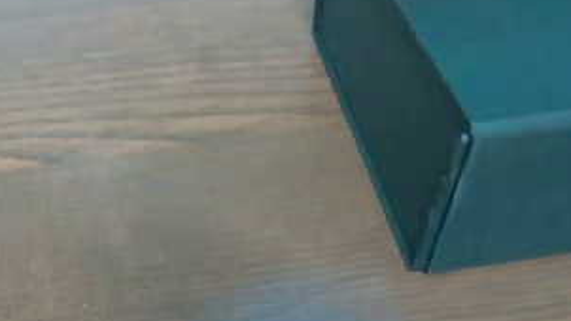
farther one between point 371,242 and point 437,195 = point 371,242
depth to point 78,55 = 0.366 metres
camera depth of point 225,255 = 0.264 metres
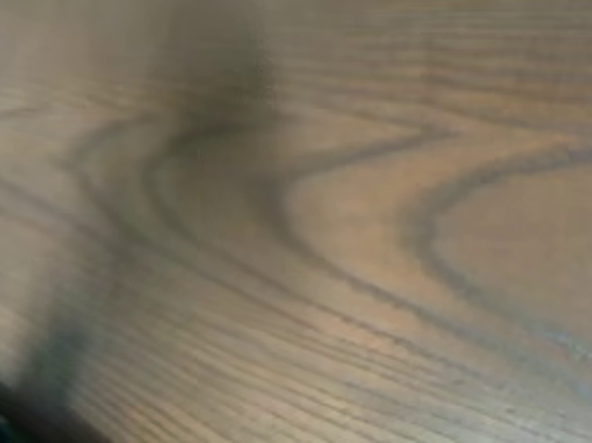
farther one between point 451,432 and point 395,89 = point 395,89
depth to point 393,346 = 0.302 metres
camera depth of point 340,142 = 0.360 metres
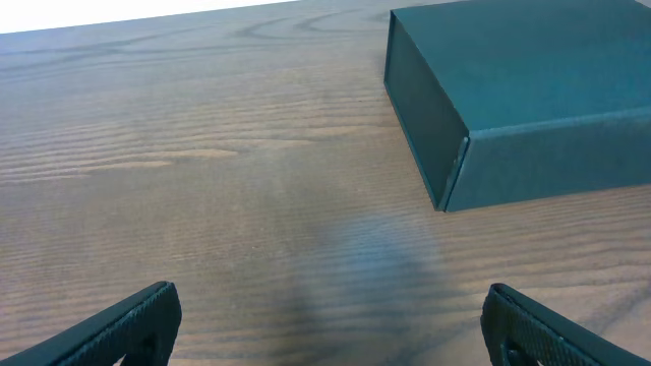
farther one between point 311,90 and point 236,180 = point 311,90
depth to point 596,208 = 0.255 metres
camera depth of point 360,191 = 0.275 metres
